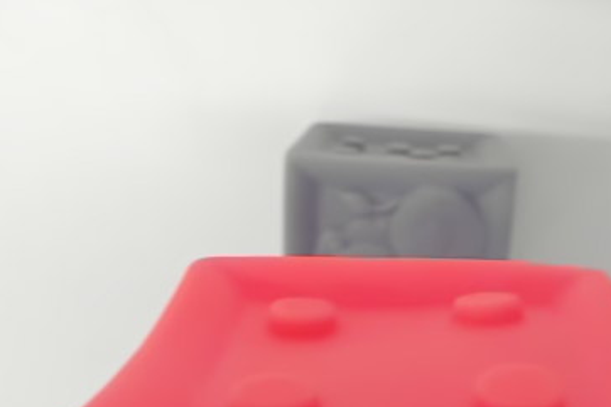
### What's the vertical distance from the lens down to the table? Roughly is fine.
around 24 cm

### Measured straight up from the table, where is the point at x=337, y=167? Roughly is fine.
around 5 cm

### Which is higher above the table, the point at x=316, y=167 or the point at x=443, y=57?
the point at x=316, y=167

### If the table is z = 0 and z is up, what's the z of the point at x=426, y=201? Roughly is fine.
around 5 cm

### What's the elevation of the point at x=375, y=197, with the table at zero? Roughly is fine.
around 5 cm

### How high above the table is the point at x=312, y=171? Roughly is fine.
around 5 cm

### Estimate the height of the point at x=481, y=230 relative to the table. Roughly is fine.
around 5 cm

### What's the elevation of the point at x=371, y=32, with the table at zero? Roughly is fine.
around 0 cm

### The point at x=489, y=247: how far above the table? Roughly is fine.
around 5 cm

